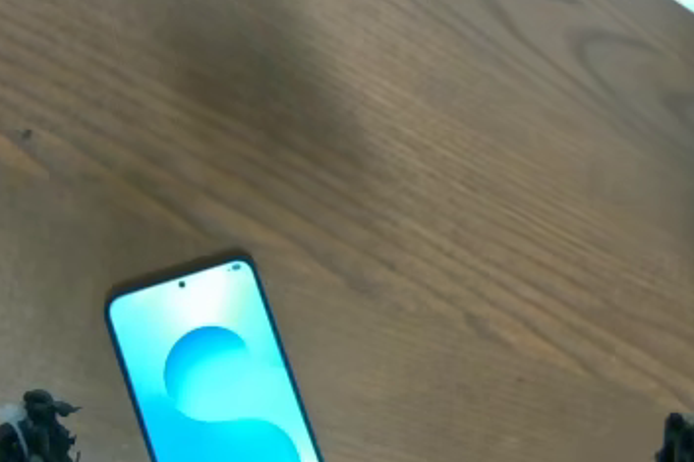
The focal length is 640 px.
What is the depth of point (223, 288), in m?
0.317
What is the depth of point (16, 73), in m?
0.306
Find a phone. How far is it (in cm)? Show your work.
Pixel: (213, 390)
Edges: (149, 453), (300, 403)
Size in pixels = √((300 - 149)² + (453 - 403)²) = 159 px
Physical size ≈ 7.3 cm
Distance from the camera = focal length × physical size / size in pixels = 640 × 7.3 / 159 = 29.4 cm
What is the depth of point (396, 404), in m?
0.353
